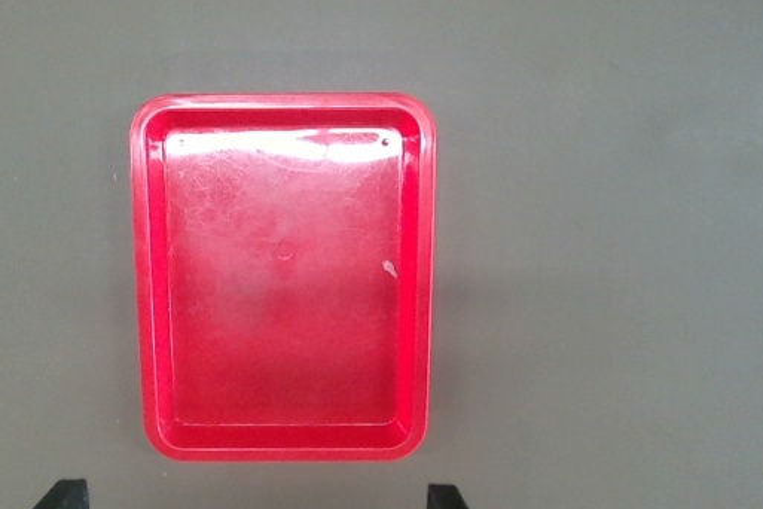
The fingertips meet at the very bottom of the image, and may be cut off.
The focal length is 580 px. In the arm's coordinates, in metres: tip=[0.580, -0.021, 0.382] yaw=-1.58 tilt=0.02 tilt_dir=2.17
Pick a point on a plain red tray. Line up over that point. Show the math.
Plain red tray: at (286, 203)
Going straight down, the gripper lands at: (292, 297)
Error right in the image ≈ -0.004 m
Error up in the image ≈ 0.089 m
Image right, in the arm's axes = (cos(yaw), sin(yaw)) = (cos(-1.58), sin(-1.58)) = (-0.009, -1.000)
Image up, in the arm's axes = (-sin(yaw), cos(yaw)) = (1.000, -0.009)
Move = error right × image right + error up × image up = -0.004 × (-0.009, -1.000) + 0.089 × (1.000, -0.009) = (0.089, 0.003) m
Goal = tip + move = (0.580, -0.021) + (0.089, 0.003) = (0.669, -0.018) m
Length of the move = √(0.089² + 0.003²) = 0.089 m
Already lined up (within 0.02 m)? 0.089 ≥ 0.02, so no
